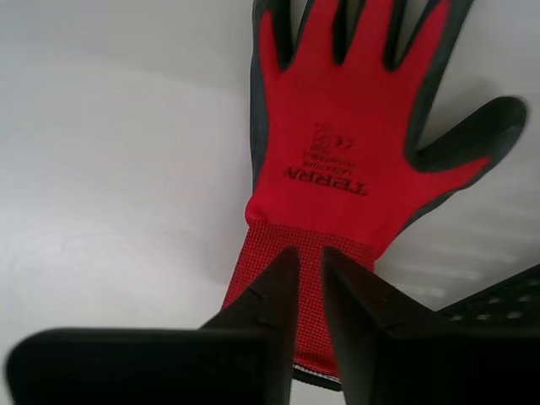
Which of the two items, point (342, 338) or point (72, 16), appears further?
point (72, 16)

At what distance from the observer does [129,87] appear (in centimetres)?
24.5

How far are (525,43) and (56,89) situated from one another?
1.108ft

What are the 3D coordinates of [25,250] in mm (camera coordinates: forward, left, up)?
(257, 191, -38)

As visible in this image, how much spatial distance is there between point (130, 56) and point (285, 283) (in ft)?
0.77

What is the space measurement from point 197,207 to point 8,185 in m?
0.15

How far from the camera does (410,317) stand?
60 millimetres

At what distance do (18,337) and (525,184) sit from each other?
15.98 inches

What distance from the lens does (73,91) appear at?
0.25m

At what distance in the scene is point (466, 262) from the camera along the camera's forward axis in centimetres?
24.4

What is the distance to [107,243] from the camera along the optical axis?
25.7cm

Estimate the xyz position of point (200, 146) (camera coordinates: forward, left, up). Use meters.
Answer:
(0.248, 0.052, 0.041)

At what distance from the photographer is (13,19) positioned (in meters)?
0.24

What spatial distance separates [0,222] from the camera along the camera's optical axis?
25.5 centimetres

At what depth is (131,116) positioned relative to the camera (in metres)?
0.25

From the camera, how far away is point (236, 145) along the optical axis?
24.6 centimetres

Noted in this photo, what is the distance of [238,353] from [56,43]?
0.29 m

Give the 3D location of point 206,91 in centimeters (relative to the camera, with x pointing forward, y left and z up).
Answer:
(24.3, 4.7, 8.1)

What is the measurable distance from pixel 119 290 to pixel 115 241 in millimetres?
39

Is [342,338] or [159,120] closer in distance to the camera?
[342,338]
